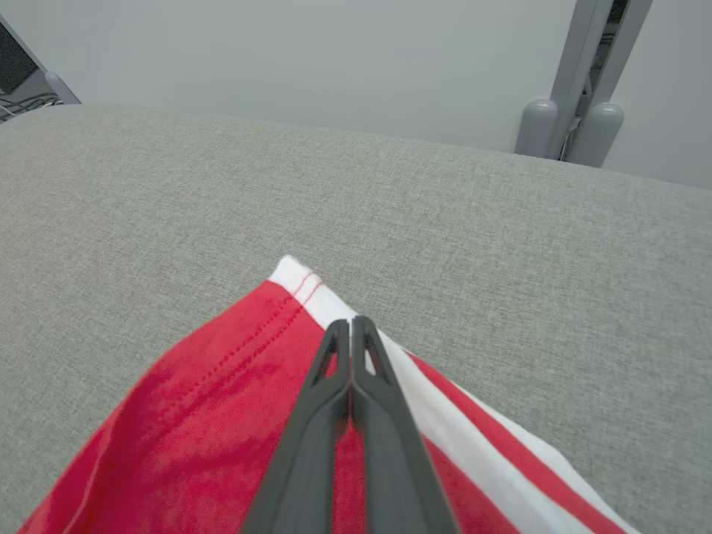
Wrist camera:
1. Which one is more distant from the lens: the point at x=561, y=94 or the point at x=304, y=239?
point at x=561, y=94
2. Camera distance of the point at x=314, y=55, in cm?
51.5
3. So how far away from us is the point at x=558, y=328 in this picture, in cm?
15.8
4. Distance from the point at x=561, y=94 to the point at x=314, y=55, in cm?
31.5
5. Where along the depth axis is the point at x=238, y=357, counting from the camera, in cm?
16.0
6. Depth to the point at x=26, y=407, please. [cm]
17.3
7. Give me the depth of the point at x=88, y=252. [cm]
23.1
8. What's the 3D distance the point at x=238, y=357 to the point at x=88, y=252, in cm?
14.8
